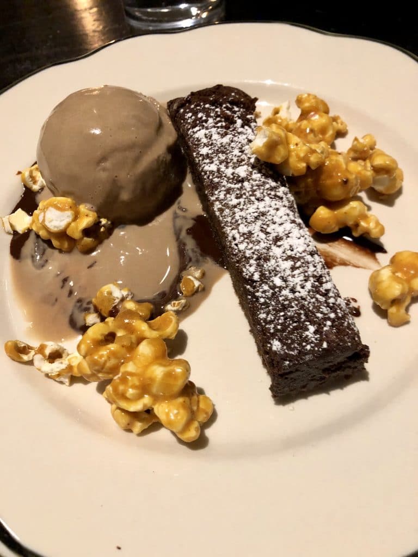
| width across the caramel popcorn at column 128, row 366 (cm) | 7 |
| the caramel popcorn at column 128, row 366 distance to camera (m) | 0.19 |
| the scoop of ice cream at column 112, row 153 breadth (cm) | 6 |
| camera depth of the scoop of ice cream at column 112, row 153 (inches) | 9 |
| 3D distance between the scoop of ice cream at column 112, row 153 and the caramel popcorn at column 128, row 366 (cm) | 8 |
